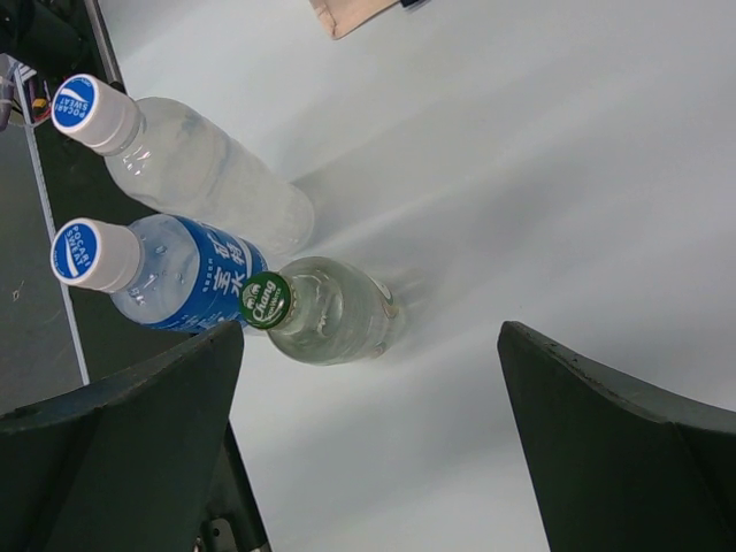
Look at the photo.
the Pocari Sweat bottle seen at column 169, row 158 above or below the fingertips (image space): Above
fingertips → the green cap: 7.3 centimetres
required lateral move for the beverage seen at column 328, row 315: Left
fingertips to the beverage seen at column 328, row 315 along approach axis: 5.2 centimetres
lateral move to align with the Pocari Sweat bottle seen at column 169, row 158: 10.7 centimetres to the left
